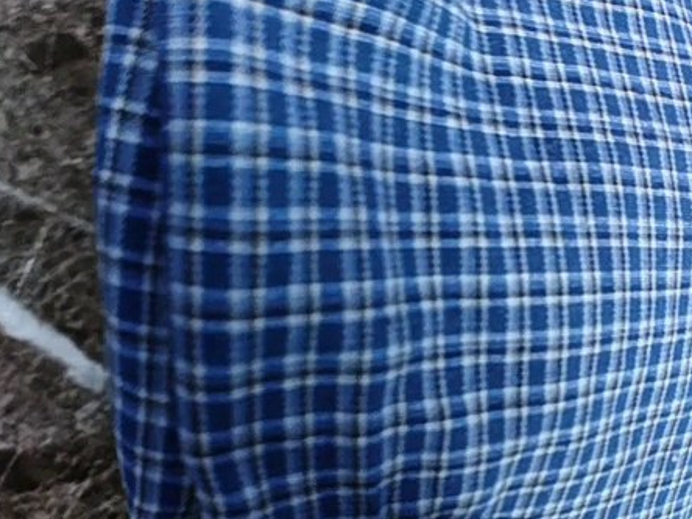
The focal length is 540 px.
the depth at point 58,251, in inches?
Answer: Roughly 2.9 in.
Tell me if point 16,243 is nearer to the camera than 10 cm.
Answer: Yes.
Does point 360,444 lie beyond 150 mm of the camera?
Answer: No.
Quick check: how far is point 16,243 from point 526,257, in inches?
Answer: Roughly 3.1 in.
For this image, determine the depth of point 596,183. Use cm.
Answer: Roughly 8.5 cm.
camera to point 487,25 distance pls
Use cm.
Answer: Roughly 8.2 cm.
